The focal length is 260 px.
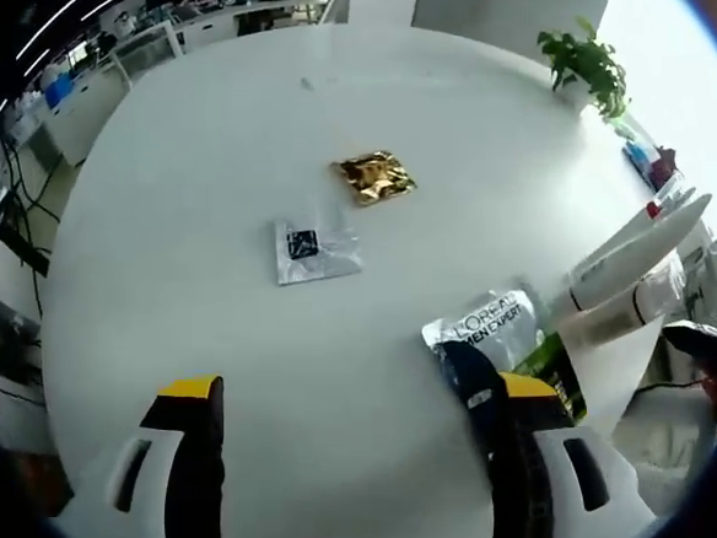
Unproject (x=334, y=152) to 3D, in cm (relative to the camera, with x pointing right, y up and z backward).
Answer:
(-2.5, 12.0, -25.0)

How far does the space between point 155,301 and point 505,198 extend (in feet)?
1.161

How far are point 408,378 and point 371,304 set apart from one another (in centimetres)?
5.9

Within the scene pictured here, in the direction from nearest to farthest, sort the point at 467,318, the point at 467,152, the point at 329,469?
the point at 329,469 < the point at 467,318 < the point at 467,152

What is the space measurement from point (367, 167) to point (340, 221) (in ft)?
0.231

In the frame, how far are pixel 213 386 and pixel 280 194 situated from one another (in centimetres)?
17.8

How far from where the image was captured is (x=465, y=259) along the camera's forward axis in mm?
205

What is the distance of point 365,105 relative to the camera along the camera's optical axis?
30.3 centimetres

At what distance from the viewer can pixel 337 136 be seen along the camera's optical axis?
264 millimetres

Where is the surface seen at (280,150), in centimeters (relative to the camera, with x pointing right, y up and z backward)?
(-8.3, 12.6, -24.8)

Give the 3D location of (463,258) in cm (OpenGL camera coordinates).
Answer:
(8.8, 0.8, -20.5)

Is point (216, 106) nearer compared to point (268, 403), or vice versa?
point (268, 403)

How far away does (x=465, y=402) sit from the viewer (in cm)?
15.1

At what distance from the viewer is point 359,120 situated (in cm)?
28.3

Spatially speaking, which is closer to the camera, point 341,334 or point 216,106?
point 341,334

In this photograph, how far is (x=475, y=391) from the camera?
154mm

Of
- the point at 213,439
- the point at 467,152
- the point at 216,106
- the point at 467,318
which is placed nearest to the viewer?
the point at 213,439

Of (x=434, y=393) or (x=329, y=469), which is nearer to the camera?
(x=329, y=469)

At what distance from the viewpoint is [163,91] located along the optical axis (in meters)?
0.344

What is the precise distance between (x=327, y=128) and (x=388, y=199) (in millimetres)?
128

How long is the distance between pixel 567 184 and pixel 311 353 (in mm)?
408

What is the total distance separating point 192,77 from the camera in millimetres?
365

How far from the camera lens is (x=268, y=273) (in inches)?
7.34
